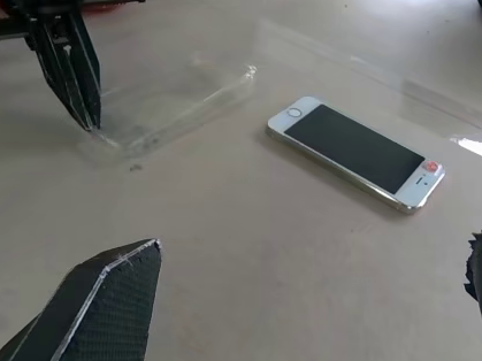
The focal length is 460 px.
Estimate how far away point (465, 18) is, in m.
0.453
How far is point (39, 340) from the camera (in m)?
0.063
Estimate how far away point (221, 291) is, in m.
0.229
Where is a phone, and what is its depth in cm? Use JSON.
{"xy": [358, 152], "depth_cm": 30.1}
